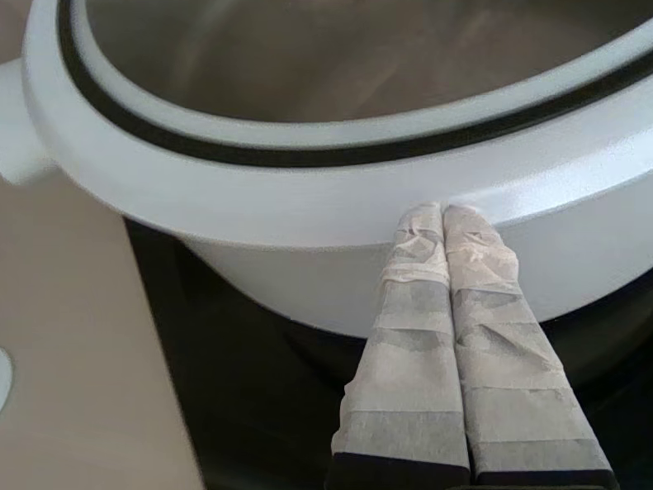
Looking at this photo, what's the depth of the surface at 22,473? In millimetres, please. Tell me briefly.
Seen from the camera, the surface at 22,473 lies at a depth of 278 mm.

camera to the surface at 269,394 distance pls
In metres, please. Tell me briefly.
The range from the camera to the surface at 269,394 is 0.251 m.

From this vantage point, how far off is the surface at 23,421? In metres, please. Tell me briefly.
In camera coordinates, the surface at 23,421 has a depth of 0.294 m.

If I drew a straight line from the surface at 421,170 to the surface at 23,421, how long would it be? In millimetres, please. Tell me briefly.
The distance of the surface at 421,170 from the surface at 23,421 is about 265 mm.

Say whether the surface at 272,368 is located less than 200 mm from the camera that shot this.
no

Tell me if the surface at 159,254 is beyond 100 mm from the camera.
yes

